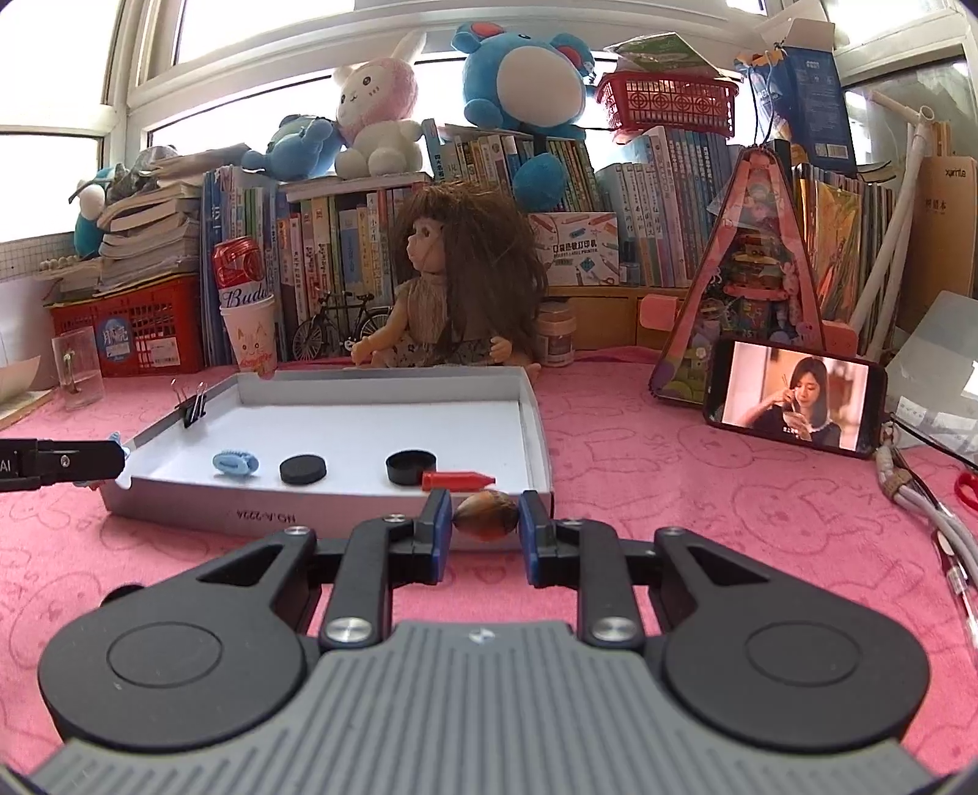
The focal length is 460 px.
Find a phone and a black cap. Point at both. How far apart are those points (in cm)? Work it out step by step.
Phone: pixel (795, 403), depth ≈ 31.7 cm
Black cap: pixel (411, 466), depth ≈ 29.4 cm
Gap across the image ≈ 31.0 cm
Depth gap = 31.7 − 29.4 = 2.3 cm
Distance = √(gap across the image² + depth gap²) = √(31.0² + 2.3²) = 31.1 cm
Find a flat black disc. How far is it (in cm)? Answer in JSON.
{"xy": [303, 469], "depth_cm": 29.0}
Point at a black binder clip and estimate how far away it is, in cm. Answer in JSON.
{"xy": [193, 408], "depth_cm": 34.7}
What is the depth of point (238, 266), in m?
0.505
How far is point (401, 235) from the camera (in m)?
0.523
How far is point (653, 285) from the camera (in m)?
0.573
